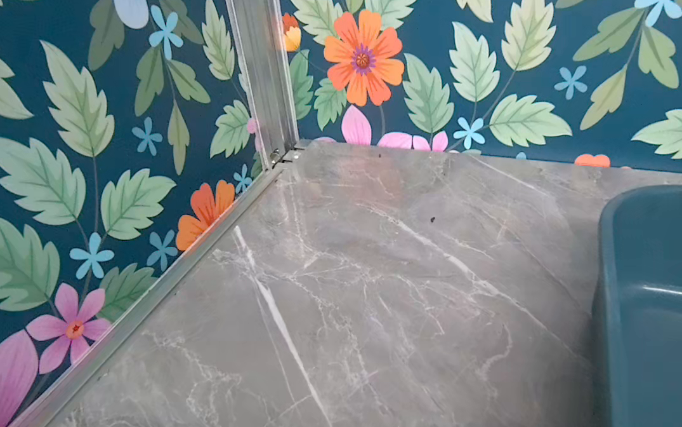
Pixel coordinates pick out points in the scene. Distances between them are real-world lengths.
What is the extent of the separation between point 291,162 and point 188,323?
0.227 meters

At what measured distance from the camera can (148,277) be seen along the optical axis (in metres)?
0.387

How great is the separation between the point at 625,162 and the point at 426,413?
0.331 meters

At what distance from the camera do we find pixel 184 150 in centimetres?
41.5

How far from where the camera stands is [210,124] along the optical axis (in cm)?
44.1

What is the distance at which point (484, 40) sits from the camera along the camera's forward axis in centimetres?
40.2

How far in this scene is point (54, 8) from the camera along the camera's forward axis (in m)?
0.309

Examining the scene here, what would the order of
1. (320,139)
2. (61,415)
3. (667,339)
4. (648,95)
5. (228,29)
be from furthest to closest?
(320,139)
(228,29)
(648,95)
(61,415)
(667,339)

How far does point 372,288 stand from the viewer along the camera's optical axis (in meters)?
0.283

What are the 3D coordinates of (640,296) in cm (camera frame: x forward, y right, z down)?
(23.3, 17.9, 4.6)

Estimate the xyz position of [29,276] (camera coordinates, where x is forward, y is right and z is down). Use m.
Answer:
(0.304, -0.206, 0.041)

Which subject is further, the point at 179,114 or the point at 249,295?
the point at 179,114

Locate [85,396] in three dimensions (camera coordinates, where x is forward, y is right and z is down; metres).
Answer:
(0.251, -0.144, 0.099)

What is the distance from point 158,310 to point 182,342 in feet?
0.138

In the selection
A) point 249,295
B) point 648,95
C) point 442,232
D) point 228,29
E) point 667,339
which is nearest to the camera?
point 667,339

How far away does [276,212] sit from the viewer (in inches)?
15.14

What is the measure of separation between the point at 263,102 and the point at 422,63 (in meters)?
0.179

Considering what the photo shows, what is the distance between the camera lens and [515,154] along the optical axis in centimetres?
43.3

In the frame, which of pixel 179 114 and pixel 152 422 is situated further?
pixel 179 114

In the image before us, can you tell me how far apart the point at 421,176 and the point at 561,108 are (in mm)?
150

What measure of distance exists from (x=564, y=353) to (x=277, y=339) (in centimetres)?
16.7

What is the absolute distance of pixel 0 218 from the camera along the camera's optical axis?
0.289 metres
